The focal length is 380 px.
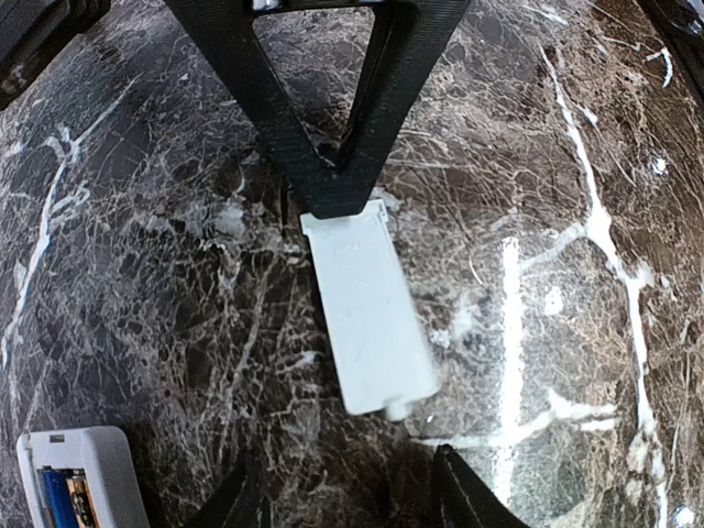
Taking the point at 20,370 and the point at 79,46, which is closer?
the point at 20,370

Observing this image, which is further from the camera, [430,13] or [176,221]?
[176,221]

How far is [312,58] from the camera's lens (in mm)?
143

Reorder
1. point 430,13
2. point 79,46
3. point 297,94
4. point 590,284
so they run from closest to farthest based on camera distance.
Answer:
point 430,13 → point 590,284 → point 297,94 → point 79,46

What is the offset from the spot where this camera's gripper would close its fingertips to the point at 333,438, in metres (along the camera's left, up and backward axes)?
(0.005, 0.005, -0.007)

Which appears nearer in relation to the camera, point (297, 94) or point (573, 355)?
point (573, 355)

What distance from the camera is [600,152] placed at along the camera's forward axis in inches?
5.07

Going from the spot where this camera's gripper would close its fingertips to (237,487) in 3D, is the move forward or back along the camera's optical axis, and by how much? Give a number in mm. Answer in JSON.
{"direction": "back", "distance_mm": 20}

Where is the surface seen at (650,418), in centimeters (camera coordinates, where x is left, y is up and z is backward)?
(-11.0, -5.5, -9.6)

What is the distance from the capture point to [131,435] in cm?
9.8

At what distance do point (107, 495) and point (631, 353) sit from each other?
17.0cm

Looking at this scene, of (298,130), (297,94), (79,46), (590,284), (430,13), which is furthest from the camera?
(79,46)

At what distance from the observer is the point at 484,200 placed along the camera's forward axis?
121 millimetres

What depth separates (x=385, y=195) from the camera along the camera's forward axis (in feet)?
0.400

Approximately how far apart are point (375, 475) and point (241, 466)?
0.127 ft

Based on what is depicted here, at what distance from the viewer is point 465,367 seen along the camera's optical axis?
0.343 feet

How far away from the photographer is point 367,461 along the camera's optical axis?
0.097 meters

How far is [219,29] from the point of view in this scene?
6.2 centimetres

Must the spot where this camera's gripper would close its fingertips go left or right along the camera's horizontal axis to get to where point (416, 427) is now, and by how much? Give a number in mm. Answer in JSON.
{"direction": "right", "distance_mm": 19}

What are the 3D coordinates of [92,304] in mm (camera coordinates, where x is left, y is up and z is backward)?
(87, -13, -111)

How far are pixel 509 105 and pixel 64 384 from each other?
0.655 ft

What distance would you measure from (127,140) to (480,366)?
0.155 m

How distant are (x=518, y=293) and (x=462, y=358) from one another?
2.8 centimetres

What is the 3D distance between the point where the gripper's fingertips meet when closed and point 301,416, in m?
0.020

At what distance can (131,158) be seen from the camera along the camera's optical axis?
12.9 cm

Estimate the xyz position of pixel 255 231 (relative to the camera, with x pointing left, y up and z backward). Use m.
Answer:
(0.028, 0.011, -0.118)

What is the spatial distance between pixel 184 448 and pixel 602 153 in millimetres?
190
